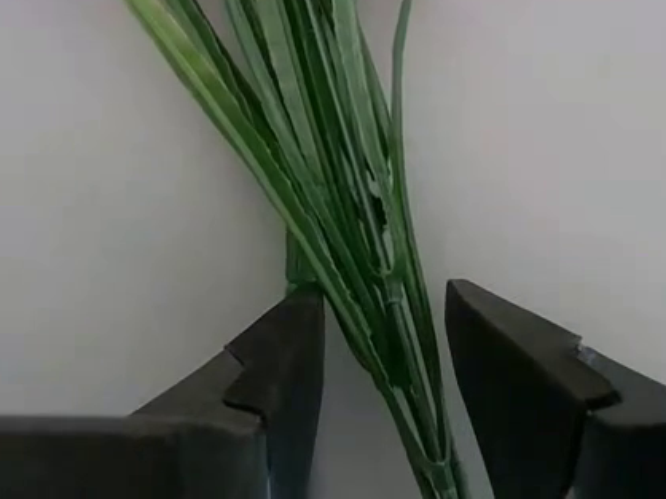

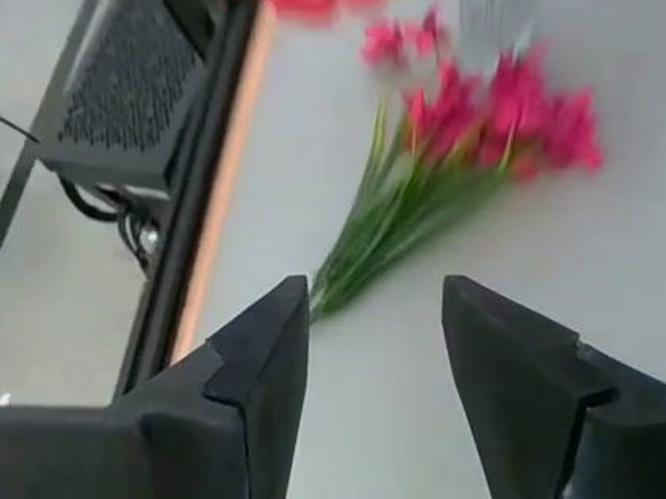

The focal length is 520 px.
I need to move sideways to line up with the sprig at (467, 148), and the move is 6 cm to the right.
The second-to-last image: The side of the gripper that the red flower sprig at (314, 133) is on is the left.
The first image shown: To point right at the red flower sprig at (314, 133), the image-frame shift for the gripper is up.
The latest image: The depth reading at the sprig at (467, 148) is 29 cm.
